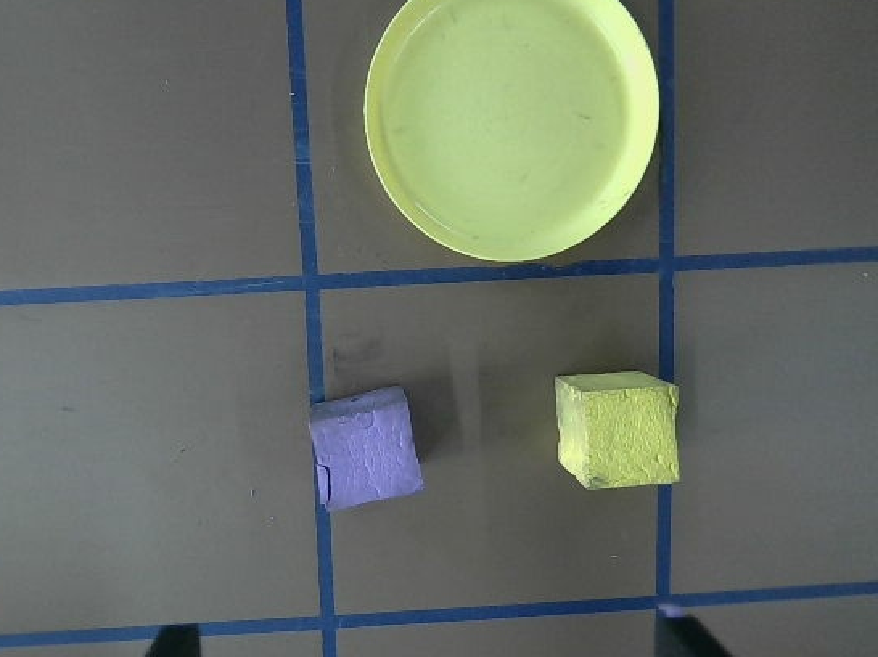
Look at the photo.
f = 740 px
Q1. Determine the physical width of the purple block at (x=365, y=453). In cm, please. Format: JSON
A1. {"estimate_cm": 6}

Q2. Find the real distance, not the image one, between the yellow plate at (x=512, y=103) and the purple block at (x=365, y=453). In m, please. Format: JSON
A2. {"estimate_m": 0.24}

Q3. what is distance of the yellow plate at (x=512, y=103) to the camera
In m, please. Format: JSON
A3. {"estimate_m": 0.47}

